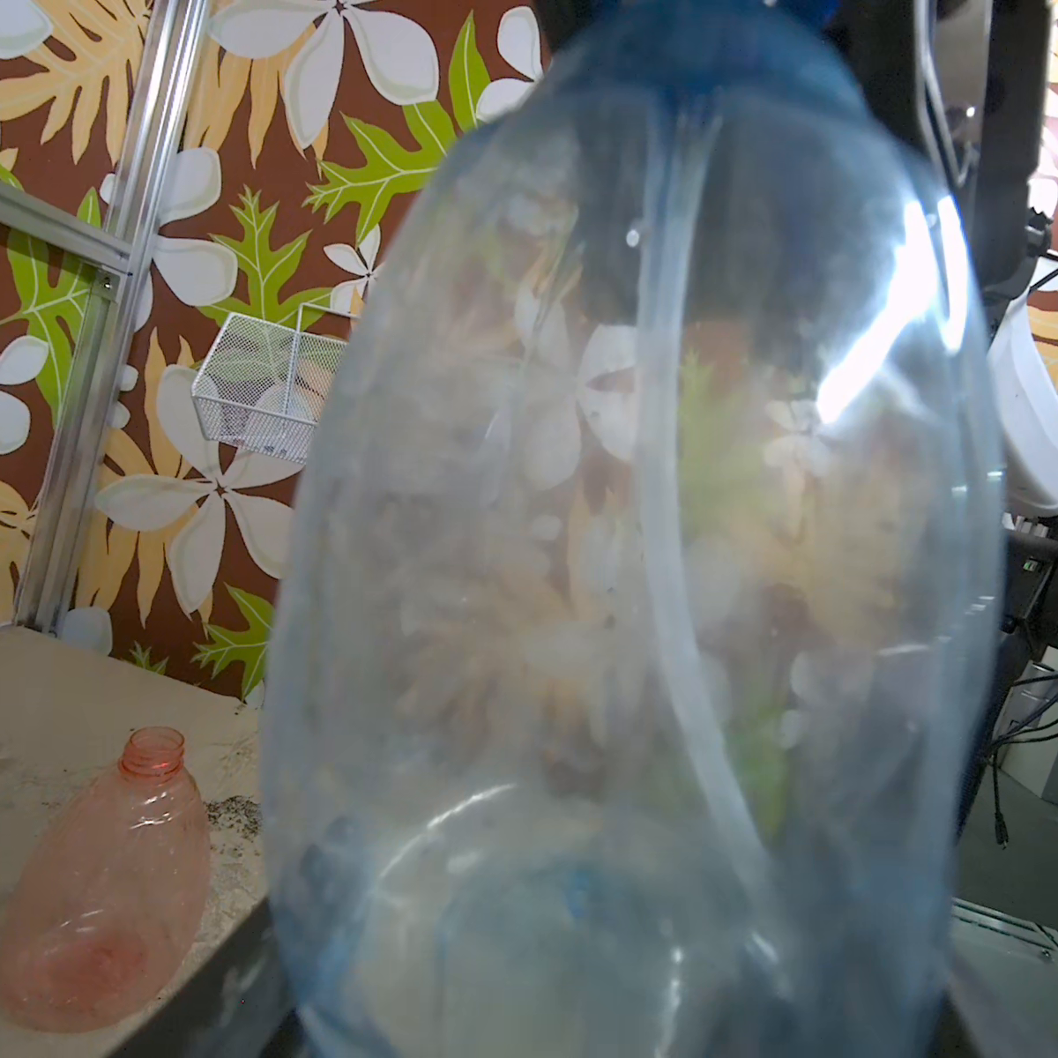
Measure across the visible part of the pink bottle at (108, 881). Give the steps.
True size: about 9.4 cm
Endpoints: (37, 846), (197, 926)
Size in the image = sqrt((197 - 37)^2 + (926 - 846)^2) = 179 px
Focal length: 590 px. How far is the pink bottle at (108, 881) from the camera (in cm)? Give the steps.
Distance = focal length * true size / size in the image = 590 * 9.4 / 179 = 31.0 cm
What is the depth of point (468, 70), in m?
0.627
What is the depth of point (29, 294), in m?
0.575
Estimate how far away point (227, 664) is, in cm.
70.2
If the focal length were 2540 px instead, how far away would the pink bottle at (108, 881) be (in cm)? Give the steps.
Distance = focal length * true size / size in the image = 2540 * 9.4 / 179 = 133.4 cm
